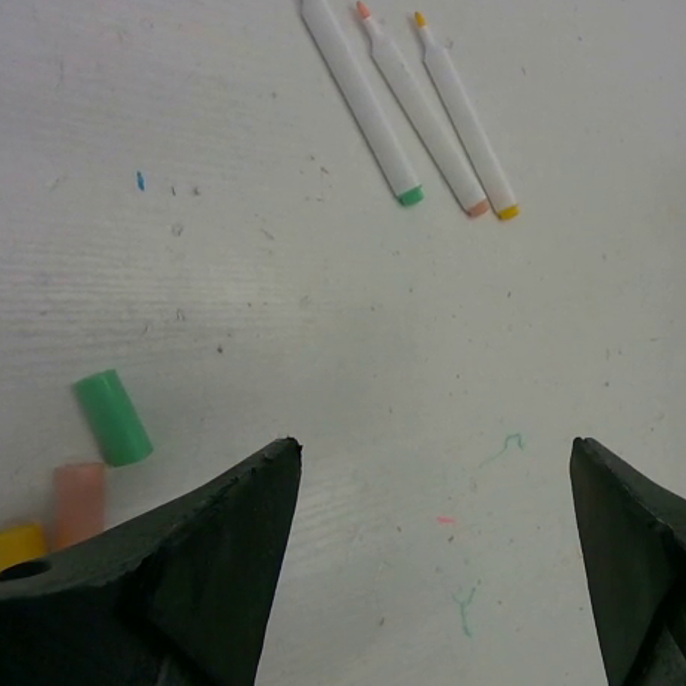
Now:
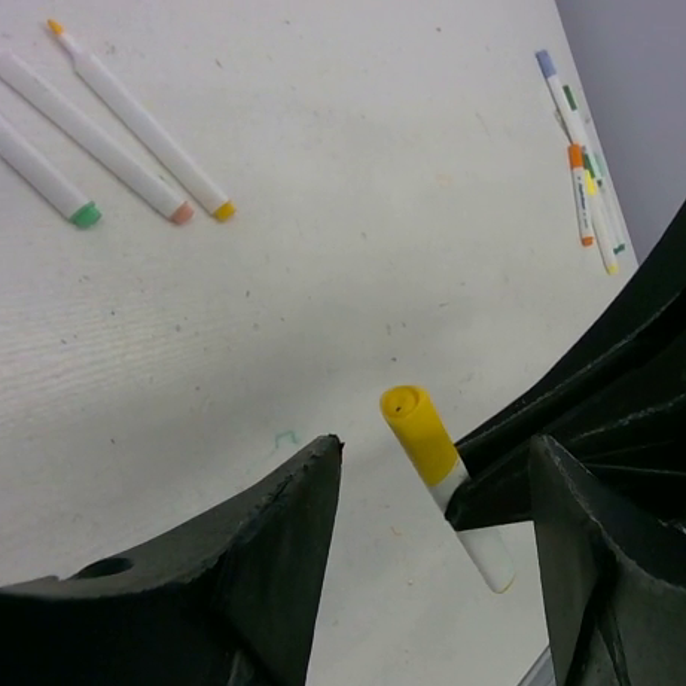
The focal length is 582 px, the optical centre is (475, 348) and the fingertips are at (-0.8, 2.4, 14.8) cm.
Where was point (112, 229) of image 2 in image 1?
[424, 212]
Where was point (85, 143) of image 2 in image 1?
[421, 129]
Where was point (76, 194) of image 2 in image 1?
[411, 175]
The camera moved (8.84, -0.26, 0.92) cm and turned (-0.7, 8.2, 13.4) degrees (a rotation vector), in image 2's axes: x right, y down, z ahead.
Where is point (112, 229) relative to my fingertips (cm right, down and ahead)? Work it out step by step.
Same point in image 1: (424, 212)
Lens distortion: small
Without the rotation = (424, 212) rotated by (0.7, -8.2, -13.4) degrees = (307, 227)
Parallax in x = 307 − 112 = 195 px
Pixels from centre = 307 − 475 = -168 px
Depth = (focal length × move right − pixels from centre × move ahead) / parallax = (582 × 8.84 − (-168) × 0.92) / 195 = (5144.88 − (-154.56)) / 195 = 5299.44 / 195 = 27.2 cm
Right of the camera ≈ -17.2 cm
Down from the camera ≈ -5.6 cm
From the fingertips = (right, down, depth) − fingertips = (-17.2, -5.6, 27.2) − (-0.8, 2.4, 14.8) = (-16.4, -8.0, 12.4) cm
Between the fingers? no
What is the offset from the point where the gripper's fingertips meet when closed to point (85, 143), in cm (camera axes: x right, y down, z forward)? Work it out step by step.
Same point in image 1: (421, 129)
Lens distortion: small
Without the rotation = (421, 129) rotated by (0.7, -8.2, -13.4) degrees = (283, 143)
Parallax in x = 283 − 85 = 198 px
Pixels from centre = 283 − 475 = -192 px
Depth = (focal length × move right − pixels from centre × move ahead) / parallax = (582 × 8.84 − (-192) × 0.92) / 198 = (5144.88 − (-176.64)) / 198 = 5321.52 / 198 = 26.9 cm
Right of the camera ≈ -18.3 cm
Down from the camera ≈ -9.6 cm
From the fingertips = (right, down, depth) − fingertips = (-18.3, -9.6, 26.9) − (-0.8, 2.4, 14.8) = (-17.5, -12.0, 12.1) cm
Between the fingers? no
